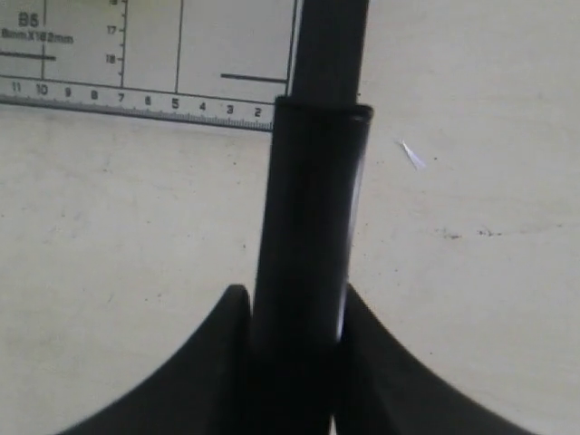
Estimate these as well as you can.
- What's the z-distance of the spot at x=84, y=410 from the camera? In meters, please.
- 0.225m
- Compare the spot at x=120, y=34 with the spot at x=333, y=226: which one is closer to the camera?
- The spot at x=333, y=226
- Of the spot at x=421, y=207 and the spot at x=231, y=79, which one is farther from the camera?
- The spot at x=421, y=207
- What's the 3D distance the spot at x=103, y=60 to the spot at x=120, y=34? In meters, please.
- 0.011m
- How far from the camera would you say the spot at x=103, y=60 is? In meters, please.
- 0.160m
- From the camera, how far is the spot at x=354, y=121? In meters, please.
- 0.076m
